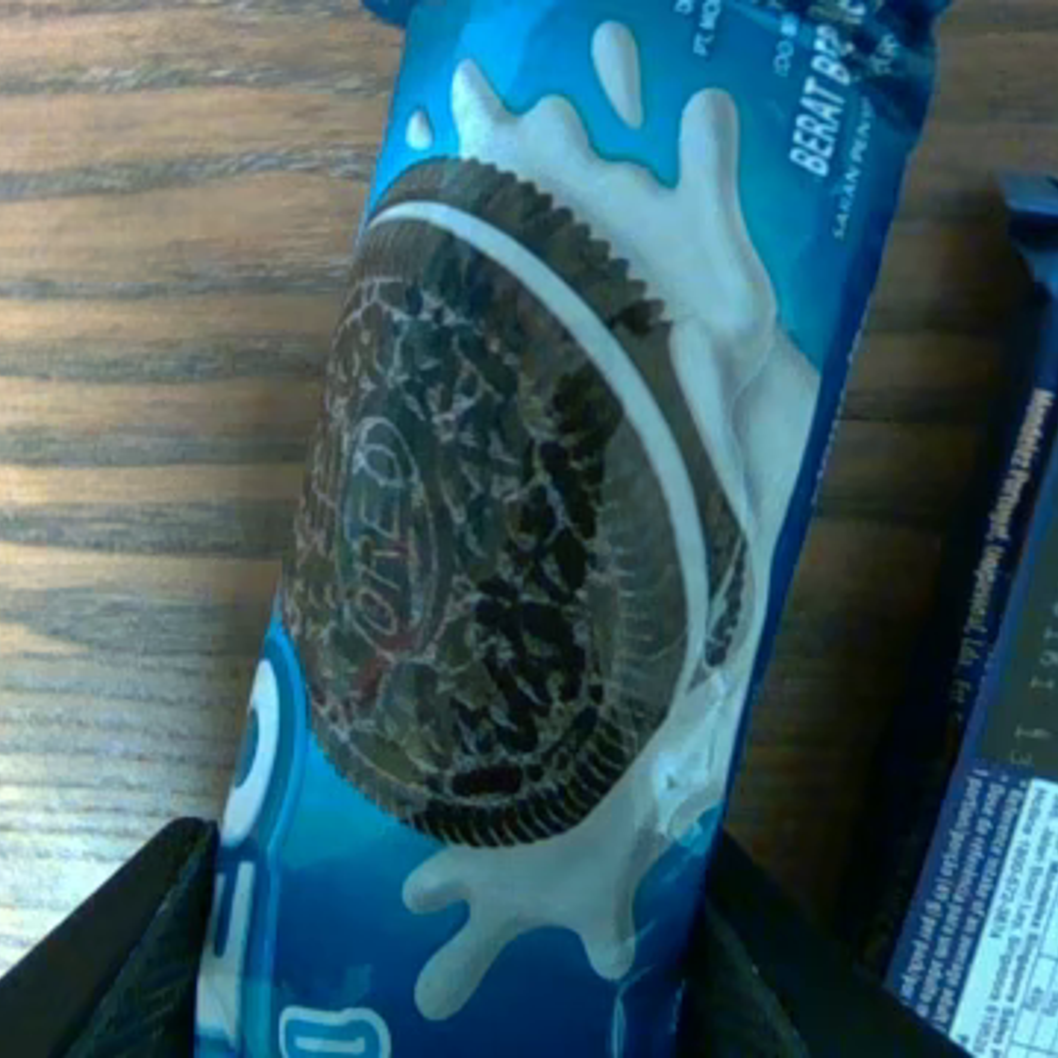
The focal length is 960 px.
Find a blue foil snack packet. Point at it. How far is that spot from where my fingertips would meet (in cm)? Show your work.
Where the fingertips would meet: at (419, 868), depth ~ 9.5 cm
Blue foil snack packet: at (642, 163), depth ~ 6.8 cm
Forward = object depth - fingertip depth = 6.8 - 9.5 = -2.7 cm
Right of the fingertips ~ 1.6 cm
Down from the fingertips ~ -6.0 cm
Straight-line distance = sqrt(forward**2 + right**2 + down**2) = sqrt((-2.7)**2 + 1.6**2 + (-6.0)**2) = 6.8 cm
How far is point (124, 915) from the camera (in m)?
0.072
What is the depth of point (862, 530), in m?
0.106
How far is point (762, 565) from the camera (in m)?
0.070
